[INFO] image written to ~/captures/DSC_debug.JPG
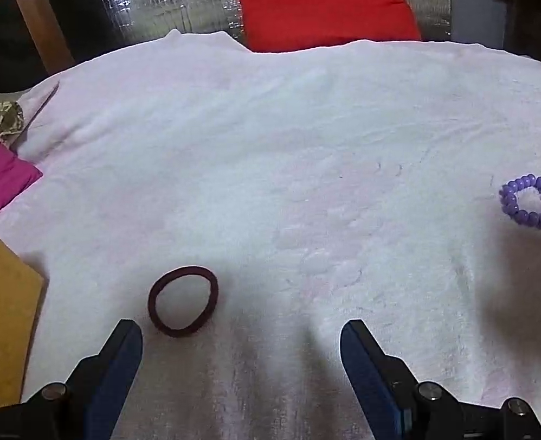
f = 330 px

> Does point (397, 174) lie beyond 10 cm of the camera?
yes
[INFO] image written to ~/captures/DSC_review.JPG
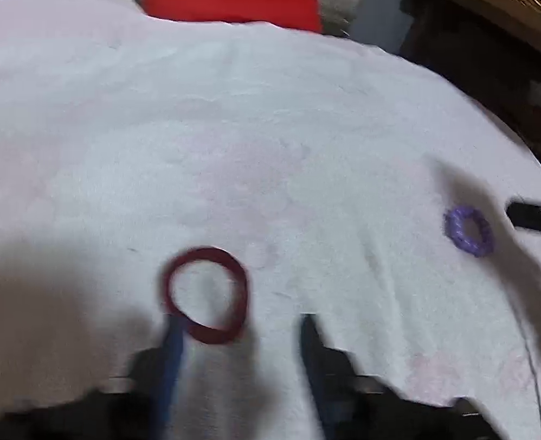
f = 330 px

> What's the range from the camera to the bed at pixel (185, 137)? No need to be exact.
That's 24 cm.
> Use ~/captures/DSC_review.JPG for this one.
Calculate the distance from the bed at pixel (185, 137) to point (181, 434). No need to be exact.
My estimate is 20 cm.
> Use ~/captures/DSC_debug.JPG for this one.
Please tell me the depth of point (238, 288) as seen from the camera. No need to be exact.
I'd say 20 cm.
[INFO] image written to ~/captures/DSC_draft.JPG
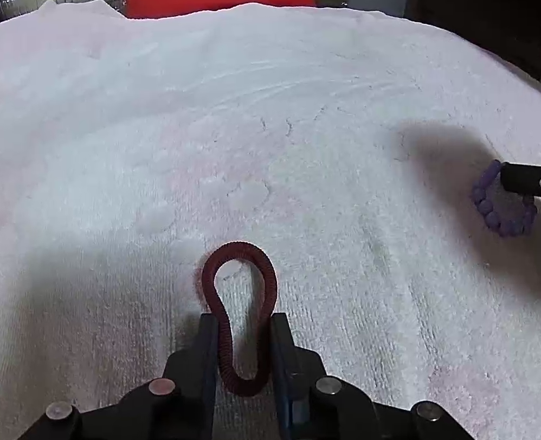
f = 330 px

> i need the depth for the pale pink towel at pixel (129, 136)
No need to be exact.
The depth is 21 cm.
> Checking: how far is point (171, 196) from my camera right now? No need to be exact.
That's 17 cm.
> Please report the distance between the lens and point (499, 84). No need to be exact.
I'd estimate 34 cm.
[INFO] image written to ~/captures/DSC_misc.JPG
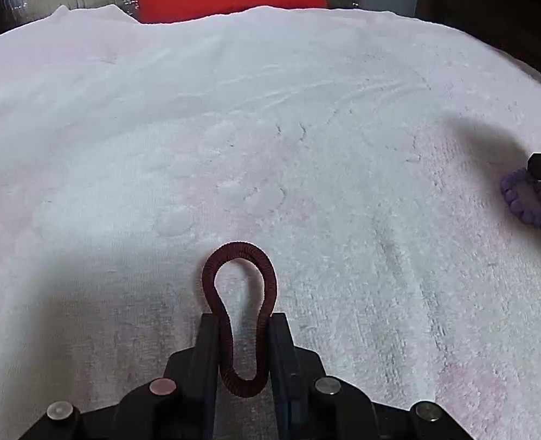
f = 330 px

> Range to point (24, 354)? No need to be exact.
About 12 cm.
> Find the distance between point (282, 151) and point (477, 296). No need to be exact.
About 14 cm apart.
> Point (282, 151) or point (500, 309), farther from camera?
Point (282, 151), it's more distant.
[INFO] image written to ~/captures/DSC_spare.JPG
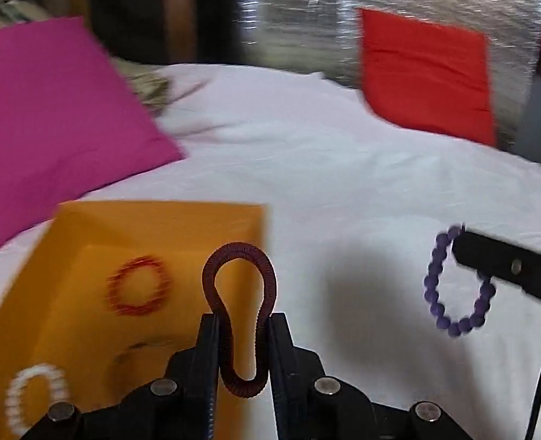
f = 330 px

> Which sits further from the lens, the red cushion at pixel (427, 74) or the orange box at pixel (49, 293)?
My answer is the red cushion.
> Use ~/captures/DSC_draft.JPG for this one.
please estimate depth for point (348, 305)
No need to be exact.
Depth: 13 cm.
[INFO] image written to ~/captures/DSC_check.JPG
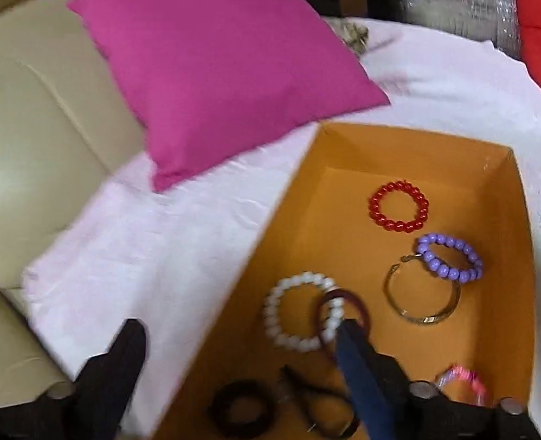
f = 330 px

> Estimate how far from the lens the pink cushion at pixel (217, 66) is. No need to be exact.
Looks like 37 cm.
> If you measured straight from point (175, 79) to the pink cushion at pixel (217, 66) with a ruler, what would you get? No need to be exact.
It comes to 5 cm.
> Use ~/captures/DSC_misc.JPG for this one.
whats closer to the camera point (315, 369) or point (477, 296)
Point (315, 369), by the look of it.
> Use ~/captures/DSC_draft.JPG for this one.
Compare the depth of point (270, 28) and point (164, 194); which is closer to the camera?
Point (164, 194) is nearer the lens.
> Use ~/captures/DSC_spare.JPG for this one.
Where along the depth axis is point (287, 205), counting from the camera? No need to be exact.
About 39 cm from the camera.
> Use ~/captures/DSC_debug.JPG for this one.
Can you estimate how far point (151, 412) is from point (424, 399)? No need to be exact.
They're about 14 cm apart.
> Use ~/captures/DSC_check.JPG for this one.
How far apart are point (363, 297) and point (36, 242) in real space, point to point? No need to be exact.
Roughly 39 cm in a straight line.
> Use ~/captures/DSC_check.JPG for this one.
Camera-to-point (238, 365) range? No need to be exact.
The camera is 22 cm from point (238, 365).
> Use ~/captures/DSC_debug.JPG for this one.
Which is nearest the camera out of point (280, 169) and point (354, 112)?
Point (280, 169).
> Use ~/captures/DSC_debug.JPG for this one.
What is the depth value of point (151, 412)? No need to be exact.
Estimated at 14 cm.
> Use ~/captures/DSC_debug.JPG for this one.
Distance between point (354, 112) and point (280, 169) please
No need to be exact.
12 cm
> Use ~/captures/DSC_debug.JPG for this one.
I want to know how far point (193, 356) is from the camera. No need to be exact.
It's about 17 cm away.
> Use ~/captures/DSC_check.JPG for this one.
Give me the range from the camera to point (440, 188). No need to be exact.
It's roughly 31 cm from the lens.
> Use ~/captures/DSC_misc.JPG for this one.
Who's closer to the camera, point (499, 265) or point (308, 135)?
Going with point (499, 265).
